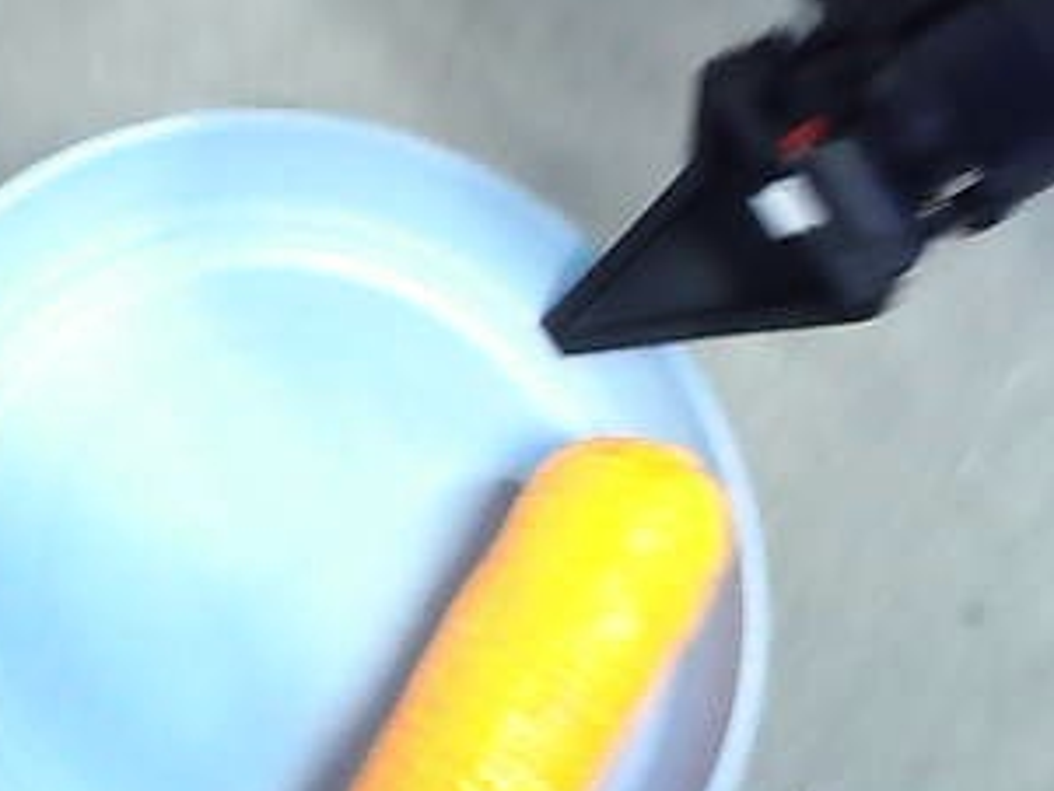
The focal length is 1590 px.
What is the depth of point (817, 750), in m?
0.43
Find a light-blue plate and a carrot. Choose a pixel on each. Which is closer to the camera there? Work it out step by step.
Light-blue plate: at (204, 404), depth: about 42.9 cm
Carrot: at (562, 631), depth: about 35.6 cm
Depths: 35.6 < 42.9
Closer: carrot
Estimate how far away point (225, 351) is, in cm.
43.9
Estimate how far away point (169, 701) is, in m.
0.39
